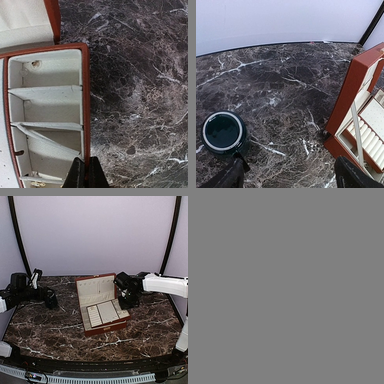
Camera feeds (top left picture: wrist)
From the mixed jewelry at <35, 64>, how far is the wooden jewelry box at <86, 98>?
Around 45 millimetres.

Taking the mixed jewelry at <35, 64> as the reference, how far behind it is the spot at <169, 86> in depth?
Around 98 millimetres.

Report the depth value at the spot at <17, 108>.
Around 90 millimetres.

